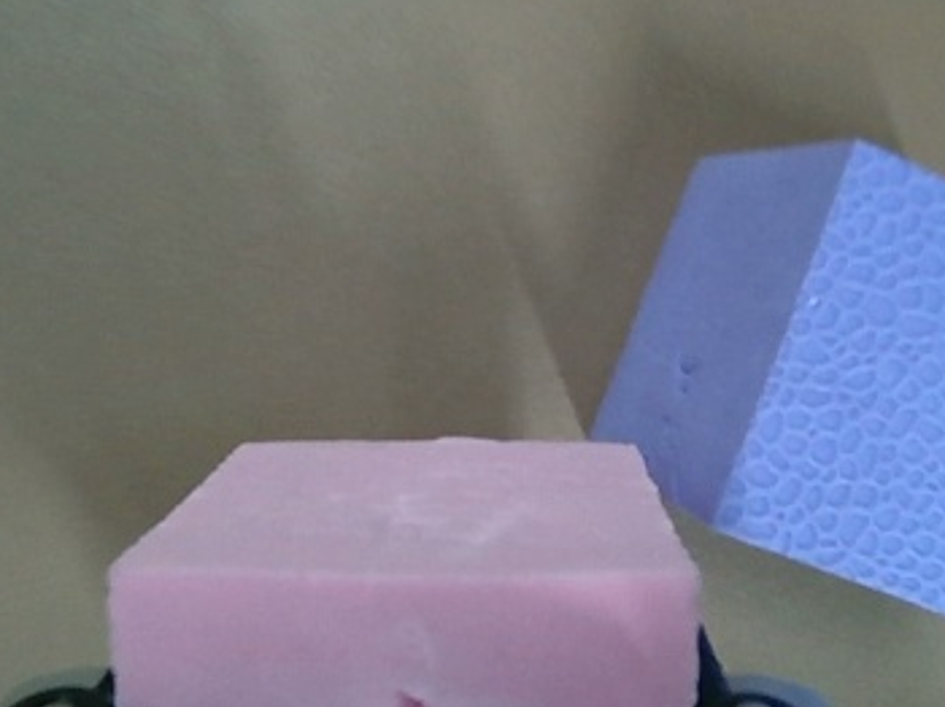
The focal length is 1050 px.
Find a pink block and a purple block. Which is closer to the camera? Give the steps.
Pink block: pixel (409, 662), depth ≈ 10.8 cm
Purple block: pixel (881, 373), depth ≈ 15.0 cm
Depths: 10.8 < 15.0
Closer to the camera: pink block
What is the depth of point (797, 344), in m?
0.147
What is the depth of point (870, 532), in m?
0.151
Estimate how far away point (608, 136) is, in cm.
20.3
